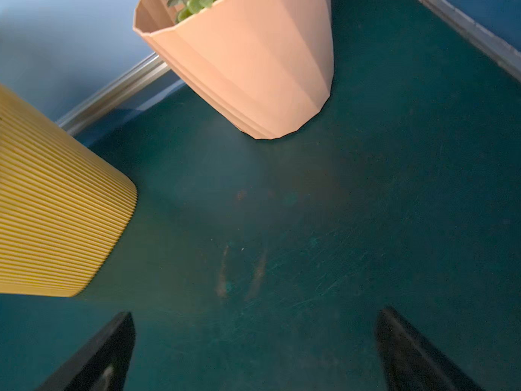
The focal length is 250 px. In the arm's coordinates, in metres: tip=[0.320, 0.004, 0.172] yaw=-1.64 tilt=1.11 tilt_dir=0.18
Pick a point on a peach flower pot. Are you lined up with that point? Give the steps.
Peach flower pot: at (246, 60)
Spot straight below the gripper: (327, 340)
Gap right in the image: about -0.011 m
Gap up in the image: about 0.196 m
Image right, in the arm's axes = (cos(yaw), sin(yaw)) = (cos(-1.64), sin(-1.64)) = (-0.069, -0.998)
Image up, in the arm's axes = (-sin(yaw), cos(yaw)) = (0.998, -0.069)
Move = gap right * image right + gap up * image up = -0.011 * (-0.069, -0.998) + 0.196 * (0.998, -0.069) = (0.196, -0.003) m
Target = tip + move = (0.320, 0.004) + (0.196, -0.003) = (0.516, 0.001) m
Length of the move = sqrt(0.196^2 + (-0.003)^2) = 0.196 m
Lined up (within 0.02 m)? 0.196 >= 0.02, so no
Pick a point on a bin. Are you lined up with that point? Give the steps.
Bin: at (18, 225)
Spot straight below the gripper: (327, 340)
Gap right in the image: about -0.311 m
Gap up in the image: about 0.110 m
Image right, in the arm's axes = (cos(yaw), sin(yaw)) = (cos(-1.64), sin(-1.64)) = (-0.069, -0.998)
Image up, in the arm's axes = (-sin(yaw), cos(yaw)) = (0.998, -0.069)
Move = gap right * image right + gap up * image up = -0.311 * (-0.069, -0.998) + 0.110 * (0.998, -0.069) = (0.131, 0.303) m
Target = tip + move = (0.320, 0.004) + (0.131, 0.303) = (0.451, 0.307) m
Length of the move = sqrt(0.131^2 + 0.303^2) = 0.330 m
Lined up (within 0.02 m)? 0.330 >= 0.02, so no
